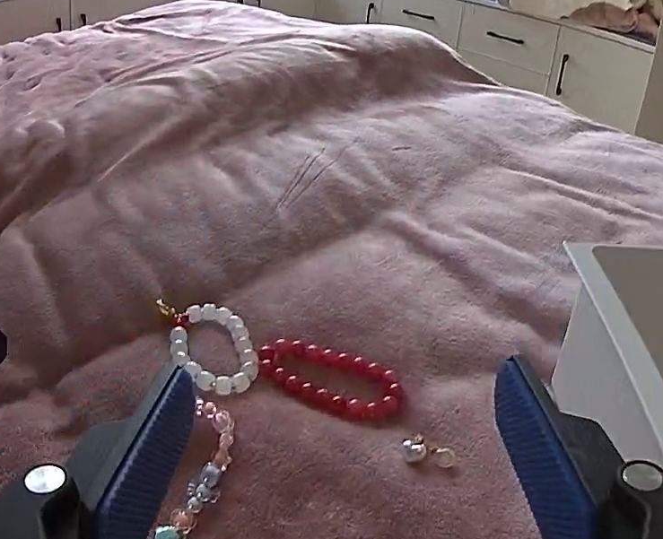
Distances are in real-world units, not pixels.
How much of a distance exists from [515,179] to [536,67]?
1.212 m

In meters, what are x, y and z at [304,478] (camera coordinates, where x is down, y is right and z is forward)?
(0.101, -0.013, 0.252)

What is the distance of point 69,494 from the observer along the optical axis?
0.072 metres

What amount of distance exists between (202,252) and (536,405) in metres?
0.309

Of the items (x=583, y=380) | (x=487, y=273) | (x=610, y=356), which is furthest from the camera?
(x=487, y=273)

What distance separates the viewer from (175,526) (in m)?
0.225

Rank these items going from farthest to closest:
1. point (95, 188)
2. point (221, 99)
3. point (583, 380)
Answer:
point (221, 99) → point (95, 188) → point (583, 380)

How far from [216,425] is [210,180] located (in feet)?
0.766

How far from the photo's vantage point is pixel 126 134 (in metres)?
0.480

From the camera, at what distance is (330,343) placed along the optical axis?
0.330 metres

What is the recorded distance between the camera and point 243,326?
1.095 ft

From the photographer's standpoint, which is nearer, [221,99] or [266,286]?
[266,286]

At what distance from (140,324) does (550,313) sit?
269 mm

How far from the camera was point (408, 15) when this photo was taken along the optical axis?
1781 mm

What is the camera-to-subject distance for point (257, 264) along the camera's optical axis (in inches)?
15.02

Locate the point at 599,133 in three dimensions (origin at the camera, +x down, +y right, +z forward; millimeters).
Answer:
(-185, 373, 685)

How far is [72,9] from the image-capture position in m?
1.413

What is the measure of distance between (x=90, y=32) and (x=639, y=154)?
40.44 inches

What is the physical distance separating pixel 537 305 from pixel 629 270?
0.097 metres

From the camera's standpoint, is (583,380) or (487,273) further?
(487,273)

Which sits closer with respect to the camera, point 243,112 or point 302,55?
point 243,112

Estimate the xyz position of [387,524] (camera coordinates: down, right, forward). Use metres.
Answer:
(0.118, 0.025, 0.234)

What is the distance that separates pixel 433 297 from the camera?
0.367 m
